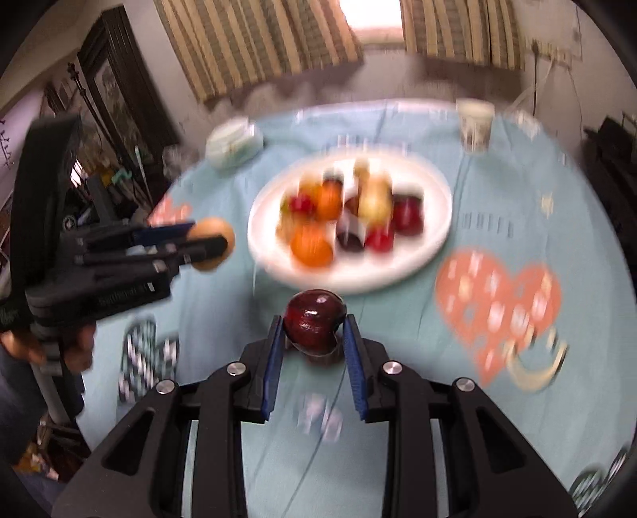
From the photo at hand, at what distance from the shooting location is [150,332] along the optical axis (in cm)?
28.0

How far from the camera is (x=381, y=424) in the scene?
0.539 feet

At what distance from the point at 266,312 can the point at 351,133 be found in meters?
0.396

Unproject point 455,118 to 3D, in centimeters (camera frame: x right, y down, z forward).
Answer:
(30.3, -30.8, 40.1)

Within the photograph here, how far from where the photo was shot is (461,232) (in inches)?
9.91

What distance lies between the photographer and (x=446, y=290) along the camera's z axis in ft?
0.710

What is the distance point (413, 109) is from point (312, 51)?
567mm

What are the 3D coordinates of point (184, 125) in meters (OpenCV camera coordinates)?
(-0.864, -0.891, 1.263)

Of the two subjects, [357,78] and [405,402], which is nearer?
[405,402]

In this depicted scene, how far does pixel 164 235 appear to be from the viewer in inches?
6.75

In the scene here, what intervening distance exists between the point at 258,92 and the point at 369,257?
1.172 m

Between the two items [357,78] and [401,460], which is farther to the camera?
[357,78]

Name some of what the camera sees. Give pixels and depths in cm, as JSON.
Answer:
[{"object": "dark red plum", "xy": [314, 325], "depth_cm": 10.8}]

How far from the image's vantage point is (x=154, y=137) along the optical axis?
118.0 centimetres

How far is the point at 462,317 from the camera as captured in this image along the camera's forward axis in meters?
0.195

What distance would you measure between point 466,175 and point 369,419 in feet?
1.192

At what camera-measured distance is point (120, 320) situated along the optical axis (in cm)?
30.9

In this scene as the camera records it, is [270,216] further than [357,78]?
No
